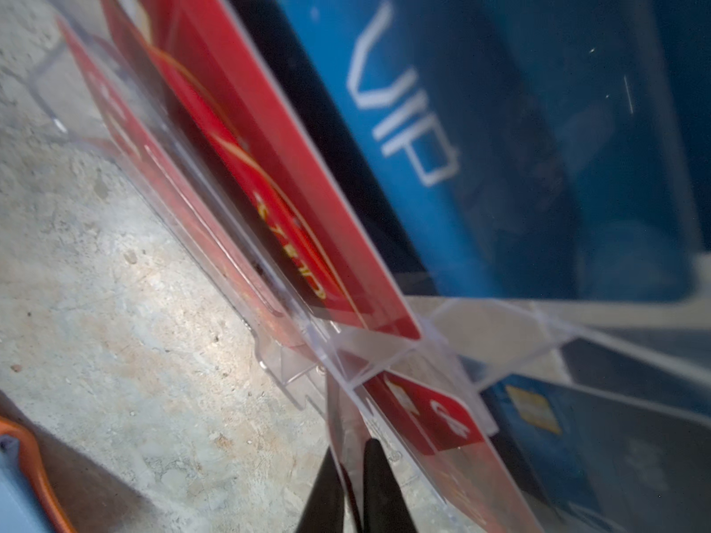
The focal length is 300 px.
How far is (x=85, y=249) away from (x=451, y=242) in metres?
0.132

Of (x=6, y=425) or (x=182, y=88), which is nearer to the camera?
(x=182, y=88)

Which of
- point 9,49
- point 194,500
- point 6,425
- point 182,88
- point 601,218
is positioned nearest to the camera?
point 601,218

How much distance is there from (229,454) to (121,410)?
0.168 feet

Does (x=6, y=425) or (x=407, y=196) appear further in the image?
(x=6, y=425)

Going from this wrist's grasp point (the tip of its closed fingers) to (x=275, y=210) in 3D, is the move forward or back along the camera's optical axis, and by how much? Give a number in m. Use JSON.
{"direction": "back", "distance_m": 0.023}

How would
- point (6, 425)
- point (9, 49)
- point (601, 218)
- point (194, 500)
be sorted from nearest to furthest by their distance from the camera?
point (601, 218)
point (9, 49)
point (6, 425)
point (194, 500)

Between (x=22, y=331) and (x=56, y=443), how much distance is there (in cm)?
5.3

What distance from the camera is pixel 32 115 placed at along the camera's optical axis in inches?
3.90

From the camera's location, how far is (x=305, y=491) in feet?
0.487

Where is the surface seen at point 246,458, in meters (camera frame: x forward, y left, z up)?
(0.140, 0.054, -0.088)

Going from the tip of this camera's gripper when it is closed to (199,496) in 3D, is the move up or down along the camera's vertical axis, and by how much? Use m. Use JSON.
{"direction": "down", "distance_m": 0.052}

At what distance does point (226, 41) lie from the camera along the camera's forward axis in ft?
0.139

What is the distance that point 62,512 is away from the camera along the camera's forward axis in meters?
0.119

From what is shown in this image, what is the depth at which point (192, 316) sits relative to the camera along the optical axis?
12.0cm

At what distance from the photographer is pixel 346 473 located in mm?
75

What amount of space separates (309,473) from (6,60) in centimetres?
18.8

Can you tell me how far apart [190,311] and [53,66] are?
8.5cm

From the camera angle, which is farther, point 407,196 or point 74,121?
point 74,121

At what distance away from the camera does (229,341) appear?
0.409 ft

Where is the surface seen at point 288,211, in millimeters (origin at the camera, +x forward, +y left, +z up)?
(63, 14, 10)

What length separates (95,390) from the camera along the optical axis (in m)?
0.123

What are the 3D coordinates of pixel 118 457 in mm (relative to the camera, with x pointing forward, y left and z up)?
(132, 112, -84)

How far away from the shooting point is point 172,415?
0.426 ft

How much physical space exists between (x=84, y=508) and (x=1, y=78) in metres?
0.174

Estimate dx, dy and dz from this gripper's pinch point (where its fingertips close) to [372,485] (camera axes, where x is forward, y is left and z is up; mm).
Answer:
(-21, -7, 7)

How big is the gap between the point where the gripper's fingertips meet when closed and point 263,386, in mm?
57
